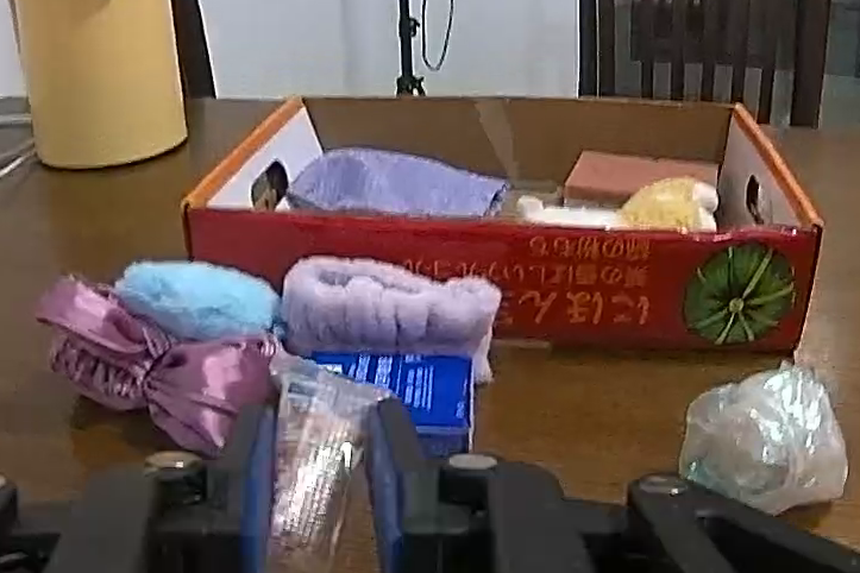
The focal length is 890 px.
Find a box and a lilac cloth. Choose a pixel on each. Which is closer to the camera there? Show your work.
Box: pixel (595, 313), depth ≈ 41.8 cm
Lilac cloth: pixel (393, 182), depth ≈ 58.7 cm
Comparison: 41.8 < 58.7
Closer: box
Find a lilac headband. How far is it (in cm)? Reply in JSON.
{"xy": [387, 301], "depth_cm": 39.4}
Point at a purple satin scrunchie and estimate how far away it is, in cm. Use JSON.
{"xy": [149, 363], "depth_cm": 40.0}
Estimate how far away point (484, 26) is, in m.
2.095
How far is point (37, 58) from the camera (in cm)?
72.7
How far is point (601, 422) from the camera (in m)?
0.376
